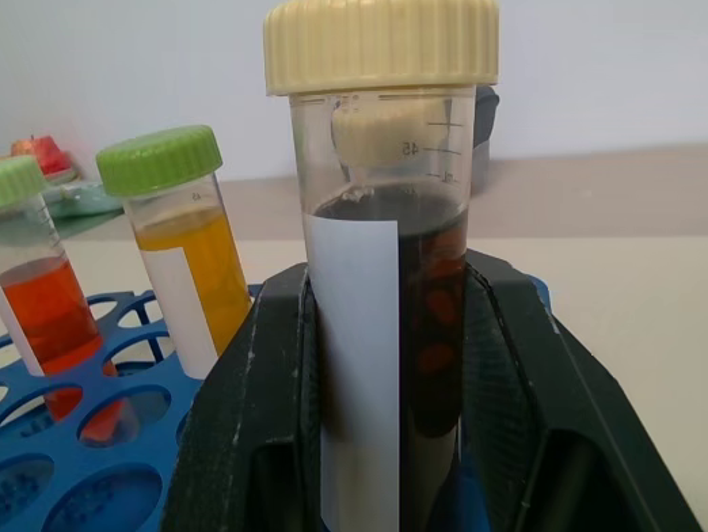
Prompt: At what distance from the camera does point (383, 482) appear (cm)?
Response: 8.2 cm

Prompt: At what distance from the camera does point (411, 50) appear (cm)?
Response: 6.5 cm

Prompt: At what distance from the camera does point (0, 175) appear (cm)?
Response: 16.5 cm

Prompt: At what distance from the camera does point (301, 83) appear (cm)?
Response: 6.9 cm

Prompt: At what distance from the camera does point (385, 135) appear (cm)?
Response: 6.9 cm

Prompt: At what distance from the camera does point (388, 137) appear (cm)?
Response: 6.9 cm

